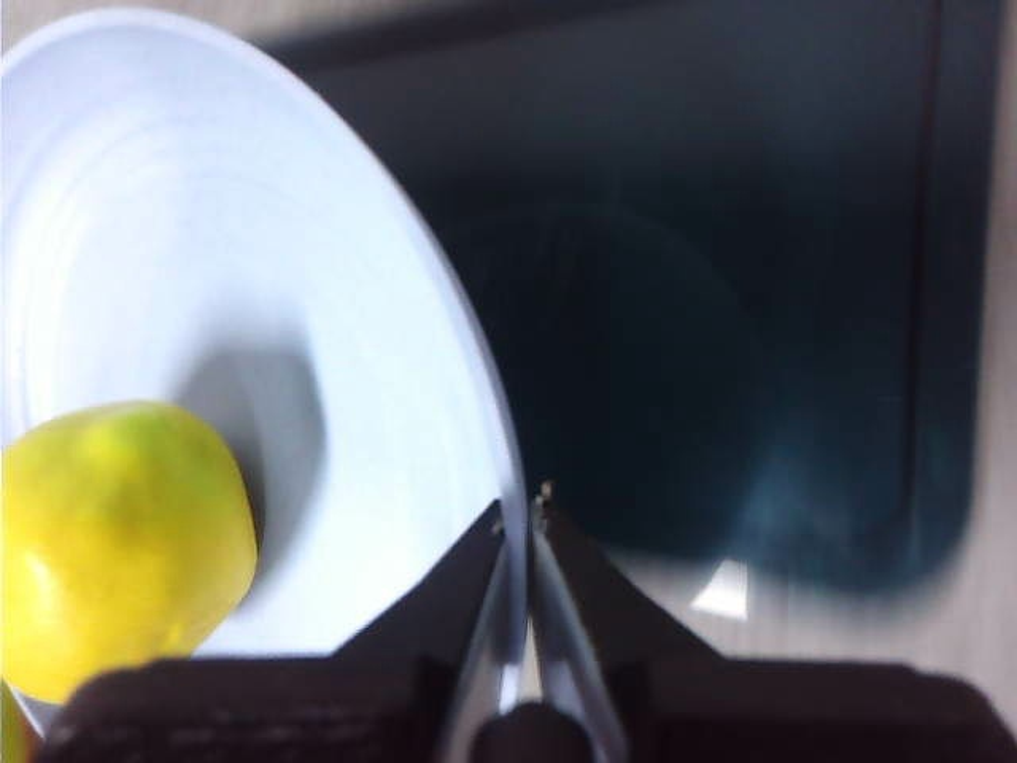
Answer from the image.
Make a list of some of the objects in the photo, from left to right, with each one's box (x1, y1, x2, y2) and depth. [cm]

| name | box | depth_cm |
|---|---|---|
| yellow fruit | [0, 402, 256, 703] | 15.9 |
| black tray | [269, 0, 1000, 593] | 19.2 |

